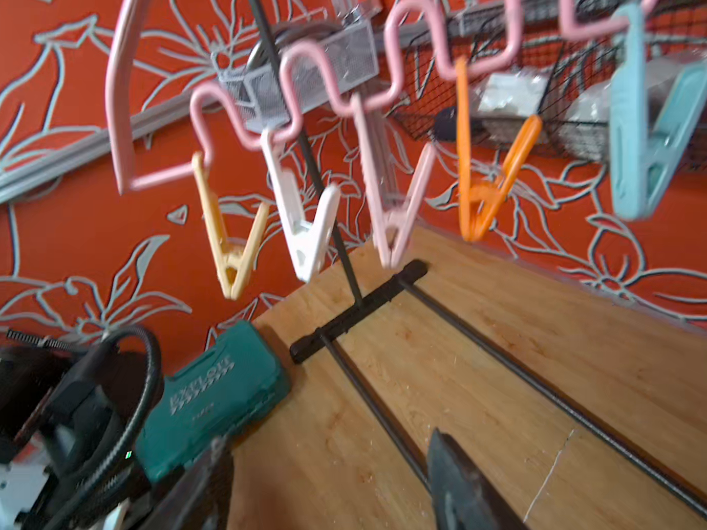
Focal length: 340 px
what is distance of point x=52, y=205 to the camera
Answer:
54.0 centimetres
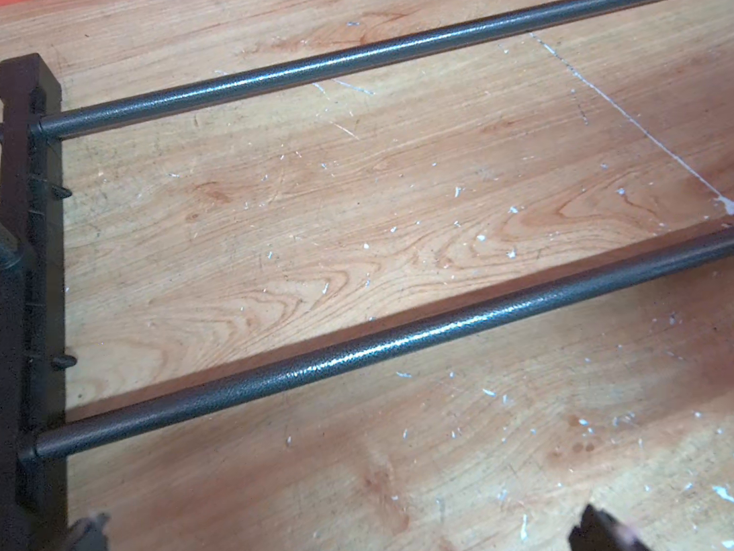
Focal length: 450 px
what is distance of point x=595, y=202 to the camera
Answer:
27.4 centimetres
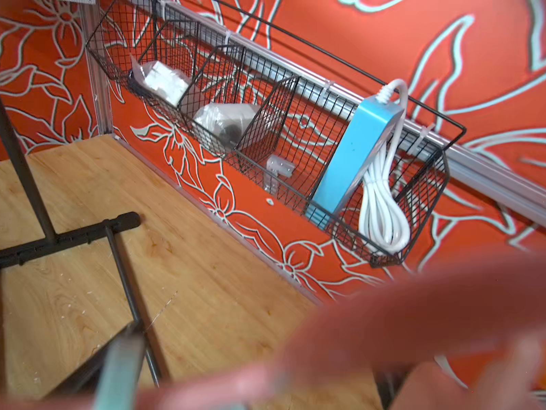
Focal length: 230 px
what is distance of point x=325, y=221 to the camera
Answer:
30.3 centimetres
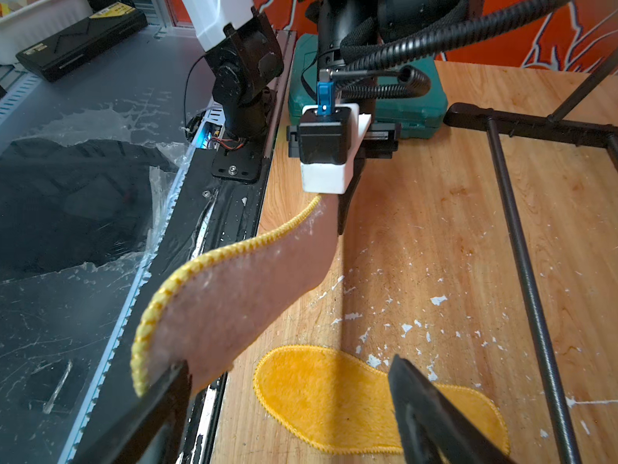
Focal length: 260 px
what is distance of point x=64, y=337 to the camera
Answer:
26.6 centimetres
